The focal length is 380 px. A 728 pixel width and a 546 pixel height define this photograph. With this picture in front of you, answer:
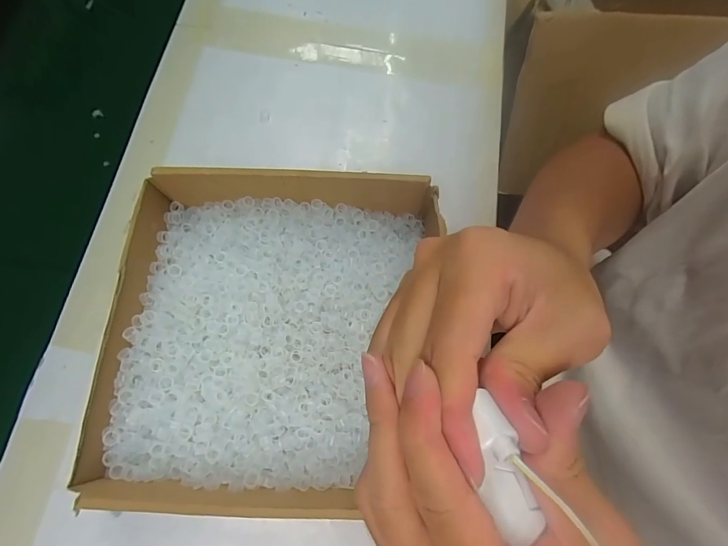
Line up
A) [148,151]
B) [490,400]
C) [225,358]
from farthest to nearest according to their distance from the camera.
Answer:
[148,151], [225,358], [490,400]

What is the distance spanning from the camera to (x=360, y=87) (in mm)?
360

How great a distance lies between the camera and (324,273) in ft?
0.939

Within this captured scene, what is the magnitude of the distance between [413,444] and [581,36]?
1.348ft

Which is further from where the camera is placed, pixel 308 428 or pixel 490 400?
pixel 308 428

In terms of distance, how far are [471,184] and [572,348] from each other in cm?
23.8

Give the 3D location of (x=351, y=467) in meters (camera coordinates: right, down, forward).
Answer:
(-0.008, 0.121, 0.236)

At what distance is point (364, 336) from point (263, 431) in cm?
9.0

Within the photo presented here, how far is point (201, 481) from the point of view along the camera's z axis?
223 millimetres

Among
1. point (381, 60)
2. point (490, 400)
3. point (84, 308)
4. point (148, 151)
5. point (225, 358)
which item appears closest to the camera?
point (490, 400)

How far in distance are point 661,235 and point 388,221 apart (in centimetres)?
20.3

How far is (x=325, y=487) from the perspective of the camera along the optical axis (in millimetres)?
228

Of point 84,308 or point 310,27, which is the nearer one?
point 84,308

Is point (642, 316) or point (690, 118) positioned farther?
point (642, 316)

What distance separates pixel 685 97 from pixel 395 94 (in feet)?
0.726

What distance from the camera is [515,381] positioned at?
136 millimetres

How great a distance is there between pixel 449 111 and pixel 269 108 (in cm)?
17.0

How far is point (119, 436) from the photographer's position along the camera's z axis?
9.04 inches

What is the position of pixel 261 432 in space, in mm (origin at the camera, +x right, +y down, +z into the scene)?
(-66, 103, 245)

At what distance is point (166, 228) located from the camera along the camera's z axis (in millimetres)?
286

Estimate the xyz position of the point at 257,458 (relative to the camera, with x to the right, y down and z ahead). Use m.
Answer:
(-0.066, 0.115, 0.234)

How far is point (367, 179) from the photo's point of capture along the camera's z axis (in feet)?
0.866

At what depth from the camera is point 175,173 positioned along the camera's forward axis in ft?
0.851
